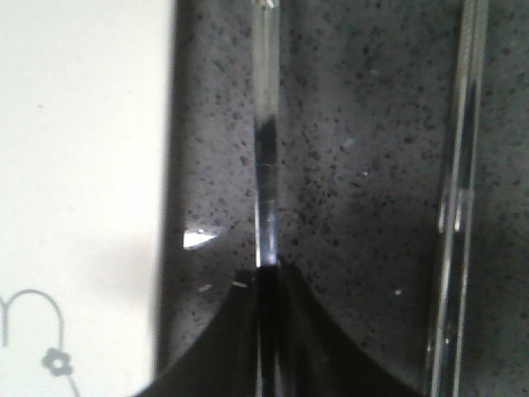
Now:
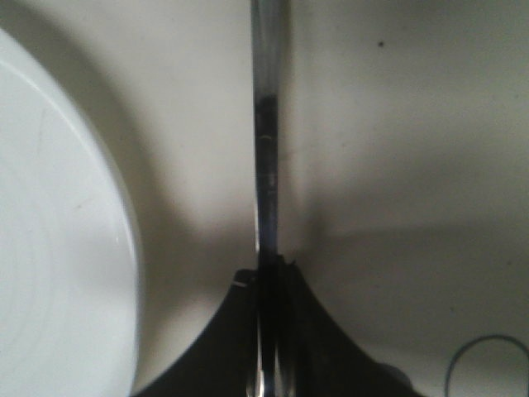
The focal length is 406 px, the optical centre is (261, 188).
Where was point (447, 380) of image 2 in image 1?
out of view
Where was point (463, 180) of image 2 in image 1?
out of view
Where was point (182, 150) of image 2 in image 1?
out of view
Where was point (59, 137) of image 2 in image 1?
out of view
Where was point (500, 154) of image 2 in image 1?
out of view
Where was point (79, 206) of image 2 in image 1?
out of view
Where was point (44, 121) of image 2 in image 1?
out of view
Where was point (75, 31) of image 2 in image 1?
out of view
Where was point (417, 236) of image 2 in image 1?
out of view
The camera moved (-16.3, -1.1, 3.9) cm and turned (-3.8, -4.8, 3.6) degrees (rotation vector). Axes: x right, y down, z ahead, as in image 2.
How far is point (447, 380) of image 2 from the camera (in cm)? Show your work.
Match in image 1: out of view, so can't triangulate
Depth by eye ≈ 12.7 cm
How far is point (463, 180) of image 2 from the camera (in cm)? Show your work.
Match in image 1: out of view, so can't triangulate
Depth by eye ≈ 11.8 cm
